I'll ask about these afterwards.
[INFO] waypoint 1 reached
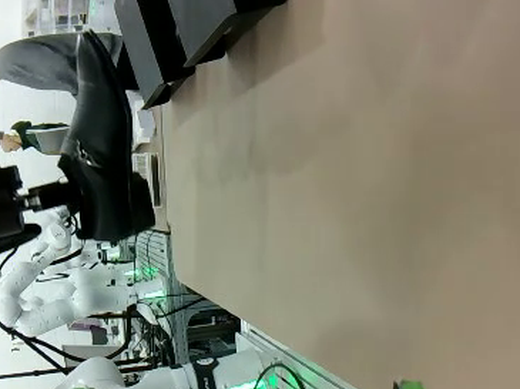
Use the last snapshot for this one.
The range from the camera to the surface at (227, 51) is 74.7 cm.
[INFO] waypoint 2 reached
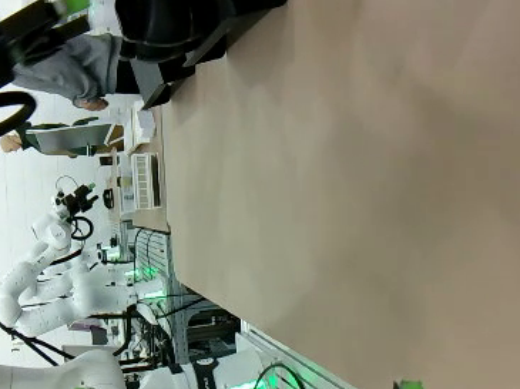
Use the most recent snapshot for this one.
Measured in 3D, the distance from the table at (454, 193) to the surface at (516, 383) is 12.6 cm.
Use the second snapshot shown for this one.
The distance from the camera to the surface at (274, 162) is 60.4 cm.
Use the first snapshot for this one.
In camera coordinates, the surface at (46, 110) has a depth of 506.8 cm.
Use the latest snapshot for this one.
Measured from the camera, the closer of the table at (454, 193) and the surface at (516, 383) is the surface at (516, 383).
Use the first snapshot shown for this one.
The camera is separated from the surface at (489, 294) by 29.2 cm.
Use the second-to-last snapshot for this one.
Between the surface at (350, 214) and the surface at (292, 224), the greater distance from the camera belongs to the surface at (292, 224).
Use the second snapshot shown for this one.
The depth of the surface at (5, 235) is 479.0 cm.
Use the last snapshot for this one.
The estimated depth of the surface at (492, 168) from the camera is 28.9 cm.
